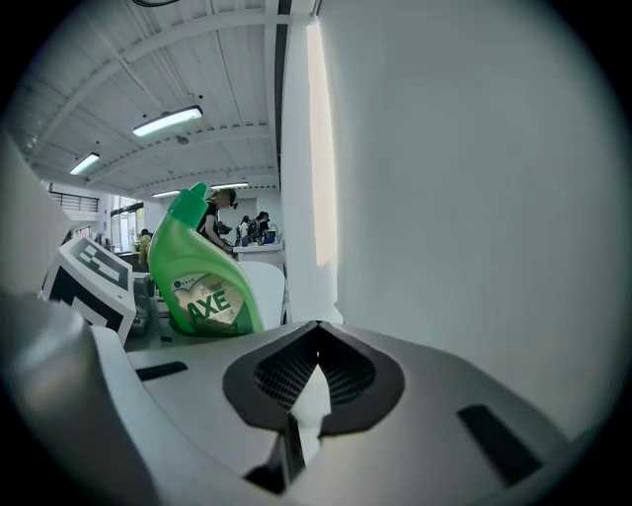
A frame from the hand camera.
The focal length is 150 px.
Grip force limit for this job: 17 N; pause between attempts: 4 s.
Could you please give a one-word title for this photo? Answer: Workshop
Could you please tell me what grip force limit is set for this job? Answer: 17 N
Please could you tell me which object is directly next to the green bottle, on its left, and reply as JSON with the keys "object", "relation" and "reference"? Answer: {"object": "white block with black markings", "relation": "left of", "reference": "green bottle"}
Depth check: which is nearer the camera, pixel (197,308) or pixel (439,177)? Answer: pixel (197,308)
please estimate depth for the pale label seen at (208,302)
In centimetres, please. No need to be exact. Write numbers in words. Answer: eleven centimetres
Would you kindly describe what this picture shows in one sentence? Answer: A wide-angle view from a gripper shows a green AXE bottle beside a white block with black markings, with a white wall on the right and people in a bright room behind.
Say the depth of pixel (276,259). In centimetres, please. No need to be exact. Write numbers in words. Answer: one hundred forty-eight centimetres
